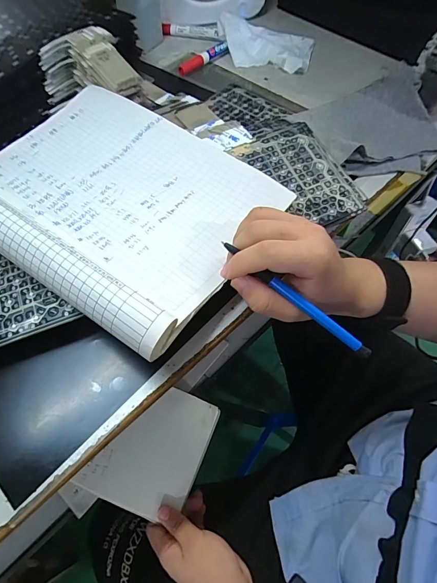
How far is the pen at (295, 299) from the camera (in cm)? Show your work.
Edge pixels: (222, 244), (369, 354)
Actual size across the view ≈ 14.2 cm
Apparent size = √((369 − 222)² + (354 − 244)²) = 184 px
Focal length ≈ 330 px
Depth = focal length × actual size ÷ apparent size = 330 × 14.2 ÷ 184 = 25.5 cm
